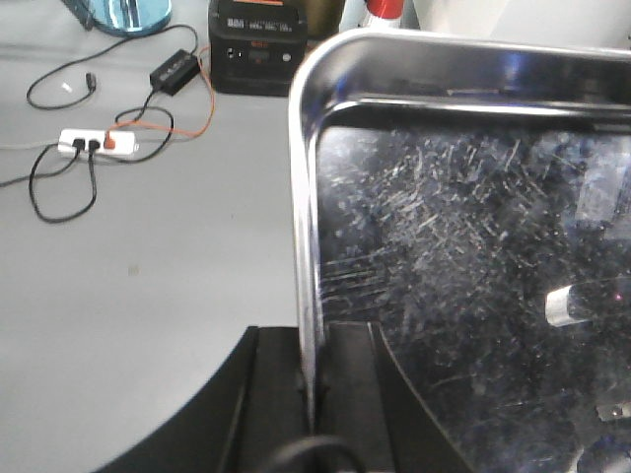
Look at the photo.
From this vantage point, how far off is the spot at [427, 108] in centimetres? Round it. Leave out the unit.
21
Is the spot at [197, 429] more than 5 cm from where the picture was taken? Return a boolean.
true
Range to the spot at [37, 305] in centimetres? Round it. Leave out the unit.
111
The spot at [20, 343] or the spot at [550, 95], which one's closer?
spot at [550, 95]
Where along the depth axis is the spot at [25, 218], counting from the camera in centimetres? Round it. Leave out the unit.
128
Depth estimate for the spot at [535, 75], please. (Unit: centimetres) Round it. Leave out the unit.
20
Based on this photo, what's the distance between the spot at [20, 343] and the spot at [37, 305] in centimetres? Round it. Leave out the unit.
9
